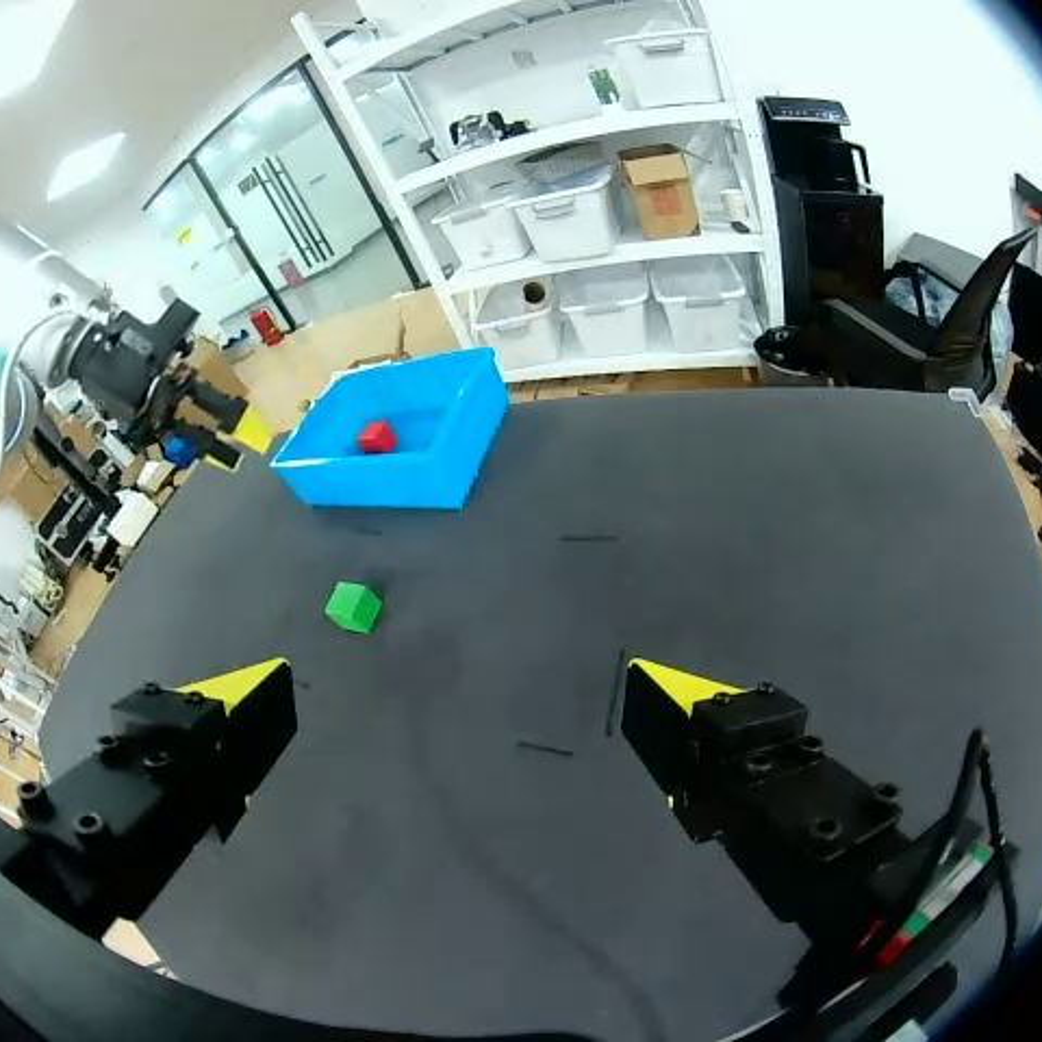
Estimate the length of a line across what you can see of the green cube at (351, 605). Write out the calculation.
Actual size ≈ 4.7 cm
Endpoints: (326, 597), (380, 615)
Size in the image = √((380 − 326)² + (615 − 597)²) = 57 px
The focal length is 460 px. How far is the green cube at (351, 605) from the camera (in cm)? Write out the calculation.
Distance from the camera = focal length × actual size / size in the image = 460 × 4.7 / 57 = 37.9 cm
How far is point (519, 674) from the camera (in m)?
0.289
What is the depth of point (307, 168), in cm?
270.3
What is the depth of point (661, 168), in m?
0.907
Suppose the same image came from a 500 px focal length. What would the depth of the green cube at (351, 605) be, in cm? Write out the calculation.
Distance from the camera = focal length × actual size / size in the image = 500 × 4.7 / 57 = 41.2 cm
